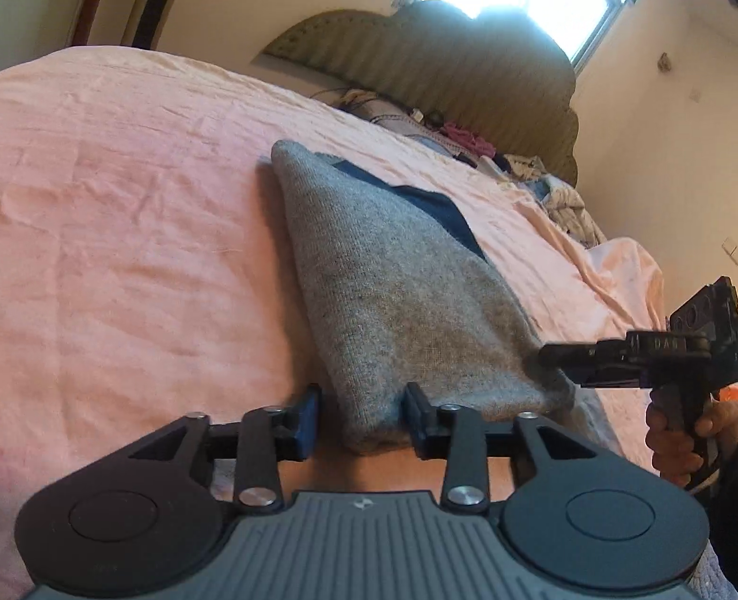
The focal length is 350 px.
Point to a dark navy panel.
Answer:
(440, 207)

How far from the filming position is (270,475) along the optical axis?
0.067 meters

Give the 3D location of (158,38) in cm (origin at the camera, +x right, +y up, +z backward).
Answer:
(-66.5, 84.5, -75.0)

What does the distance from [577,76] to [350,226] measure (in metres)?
2.157

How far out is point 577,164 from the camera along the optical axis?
6.498 feet

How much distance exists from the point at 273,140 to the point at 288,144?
3.28 inches

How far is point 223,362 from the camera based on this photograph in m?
0.148

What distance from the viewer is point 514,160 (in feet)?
5.500

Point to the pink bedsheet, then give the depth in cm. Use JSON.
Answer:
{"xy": [131, 229], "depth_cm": 16.8}

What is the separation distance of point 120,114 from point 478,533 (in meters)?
0.391

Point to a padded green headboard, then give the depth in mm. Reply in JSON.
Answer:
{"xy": [439, 82], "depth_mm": 1330}

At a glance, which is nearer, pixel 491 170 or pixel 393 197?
pixel 393 197

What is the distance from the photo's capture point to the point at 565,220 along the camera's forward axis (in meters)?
1.332

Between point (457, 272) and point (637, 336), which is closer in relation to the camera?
point (637, 336)

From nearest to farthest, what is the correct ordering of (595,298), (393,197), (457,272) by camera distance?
(457,272) → (393,197) → (595,298)

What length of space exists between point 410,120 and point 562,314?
0.989m

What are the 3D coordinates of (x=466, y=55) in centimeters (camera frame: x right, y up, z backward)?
(43.5, 108.0, -125.5)

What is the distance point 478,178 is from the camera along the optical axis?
30.05 inches

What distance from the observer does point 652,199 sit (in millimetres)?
1678

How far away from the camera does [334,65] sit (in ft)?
3.819
